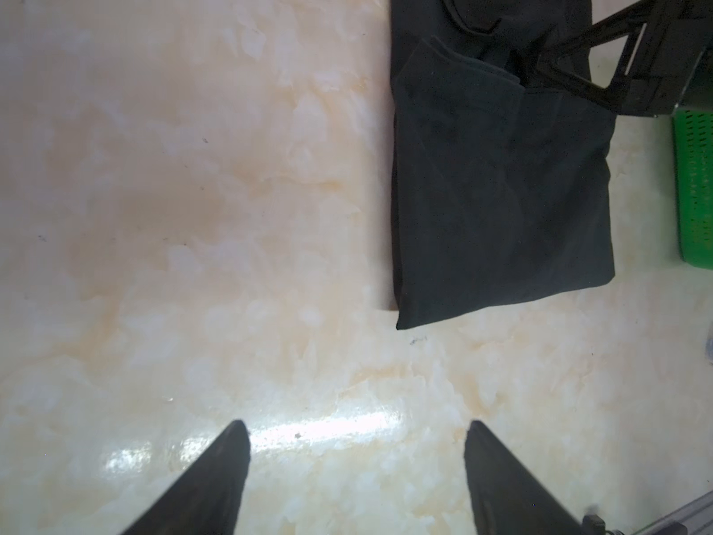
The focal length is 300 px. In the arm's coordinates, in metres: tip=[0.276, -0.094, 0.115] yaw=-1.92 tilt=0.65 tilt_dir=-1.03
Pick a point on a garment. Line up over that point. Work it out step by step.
Garment: pixel (502, 208)
Going straight down, the gripper lands at: (278, 355)
Offset right in the image ≈ 0.185 m
Offset up in the image ≈ 0.100 m
Image right, in the arm's axes = (cos(yaw), sin(yaw)) = (cos(-1.92), sin(-1.92)) = (-0.342, -0.940)
Image up, in the arm's axes = (-sin(yaw), cos(yaw)) = (0.940, -0.342)
Move = offset right * image right + offset up * image up = 0.185 * (-0.342, -0.940) + 0.100 * (0.940, -0.342) = (0.031, -0.208) m
New position = tip + move = (0.276, -0.094) + (0.031, -0.208) = (0.307, -0.302) m
Length of the move = sqrt(0.031^2 + (-0.208)^2) = 0.210 m
Lined up before moving (within 0.02 m)? 0.210 >= 0.02, so no
